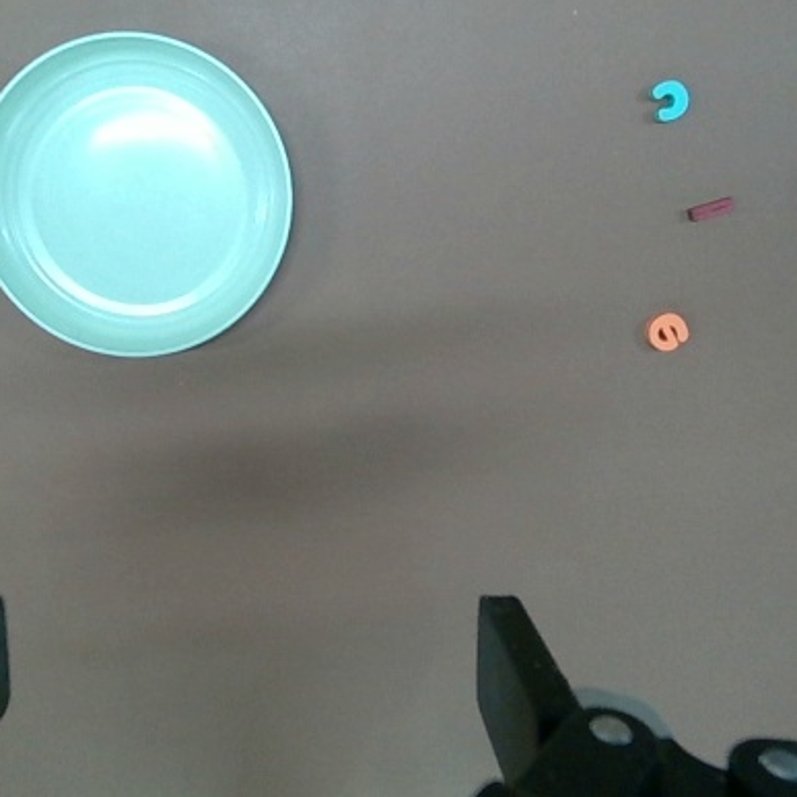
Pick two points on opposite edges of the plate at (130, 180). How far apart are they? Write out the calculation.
Actual span ~ 19.5 cm
Edge pixels: (130, 33), (130, 355)
Span in the image = 355 - 33 = 322 px
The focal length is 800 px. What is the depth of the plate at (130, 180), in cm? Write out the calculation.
Distance = focal length * actual span / span in the image = 800 * 19.5 / 322 = 48.4 cm
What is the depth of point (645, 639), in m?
0.57
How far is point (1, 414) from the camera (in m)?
0.53
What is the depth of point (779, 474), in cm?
55.4
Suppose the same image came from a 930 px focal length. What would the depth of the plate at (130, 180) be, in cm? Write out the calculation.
Distance = focal length * actual span / span in the image = 930 * 19.5 / 322 = 56.3 cm
